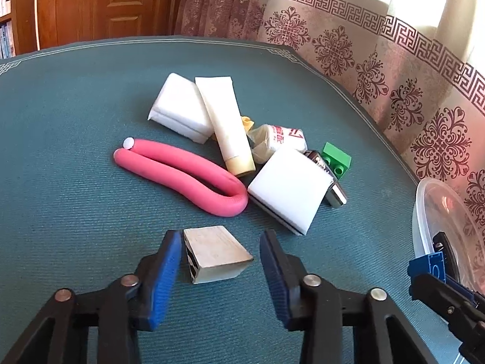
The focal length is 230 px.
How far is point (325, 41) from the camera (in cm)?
47.3
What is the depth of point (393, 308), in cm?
5.3
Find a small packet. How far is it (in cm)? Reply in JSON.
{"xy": [267, 138], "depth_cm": 19.4}
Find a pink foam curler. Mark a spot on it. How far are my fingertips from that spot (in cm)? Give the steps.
Where the fingertips would meet: at (218, 237), depth ≈ 13.1 cm
Pink foam curler: at (145, 158), depth ≈ 17.7 cm
Forward = object depth - fingertip depth = 17.7 - 13.1 = 4.6 cm
Right of the fingertips ≈ -5.8 cm
Down from the fingertips ≈ -4.9 cm
Total distance = √(forward² + right² + down²) = √(4.6² + (-5.8)² + (-4.9)²) = 8.9 cm
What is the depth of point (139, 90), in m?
0.269
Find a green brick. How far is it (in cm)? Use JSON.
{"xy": [336, 158], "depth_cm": 20.0}
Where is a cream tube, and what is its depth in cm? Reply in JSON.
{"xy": [217, 91], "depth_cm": 20.5}
